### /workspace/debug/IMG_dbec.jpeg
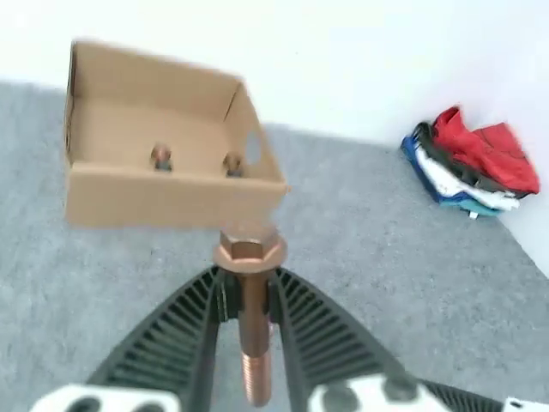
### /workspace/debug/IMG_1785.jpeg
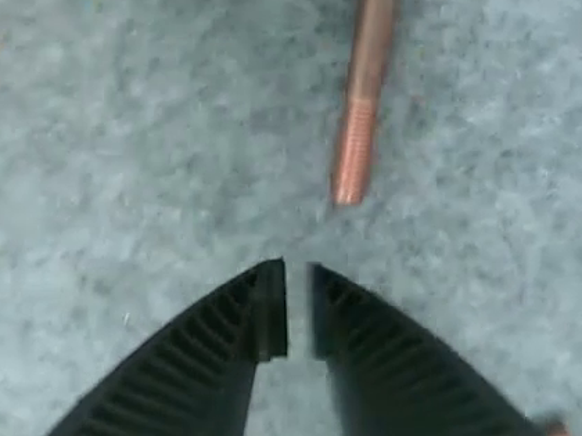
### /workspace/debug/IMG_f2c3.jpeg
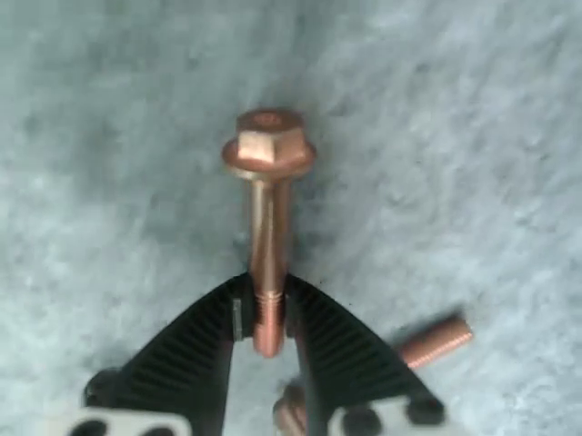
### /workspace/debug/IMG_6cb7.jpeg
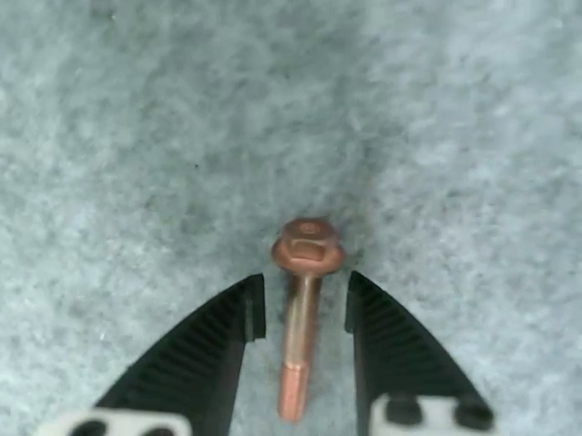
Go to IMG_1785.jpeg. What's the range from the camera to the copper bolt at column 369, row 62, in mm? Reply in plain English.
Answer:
The camera is 159 millimeters from the copper bolt at column 369, row 62.
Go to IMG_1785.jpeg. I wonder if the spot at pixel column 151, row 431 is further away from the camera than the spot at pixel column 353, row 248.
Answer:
No
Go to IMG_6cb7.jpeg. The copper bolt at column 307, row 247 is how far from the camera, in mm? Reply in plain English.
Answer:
It's 105 millimeters away.
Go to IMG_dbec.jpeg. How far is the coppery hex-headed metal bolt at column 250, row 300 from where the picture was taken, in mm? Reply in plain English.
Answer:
It's about 119 millimeters away.
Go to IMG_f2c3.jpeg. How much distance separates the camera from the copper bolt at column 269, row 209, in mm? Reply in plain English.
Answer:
That's 95 millimeters.
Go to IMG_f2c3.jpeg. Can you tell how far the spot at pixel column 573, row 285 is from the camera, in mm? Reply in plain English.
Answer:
Around 134 millimeters.
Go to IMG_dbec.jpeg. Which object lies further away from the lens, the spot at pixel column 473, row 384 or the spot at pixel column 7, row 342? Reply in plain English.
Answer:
I'd go with the spot at pixel column 473, row 384.
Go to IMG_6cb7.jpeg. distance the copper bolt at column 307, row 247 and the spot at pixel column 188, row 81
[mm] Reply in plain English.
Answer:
approx 54 millimeters
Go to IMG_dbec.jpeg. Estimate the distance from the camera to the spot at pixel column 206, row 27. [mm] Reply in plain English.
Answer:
I'd estimate 454 millimeters.
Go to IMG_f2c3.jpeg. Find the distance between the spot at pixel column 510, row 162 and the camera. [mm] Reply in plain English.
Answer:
Looks like 108 millimeters.
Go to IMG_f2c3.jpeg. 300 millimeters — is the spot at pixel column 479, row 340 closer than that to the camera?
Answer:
Yes
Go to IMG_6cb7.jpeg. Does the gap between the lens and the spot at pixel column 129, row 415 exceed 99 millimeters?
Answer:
No
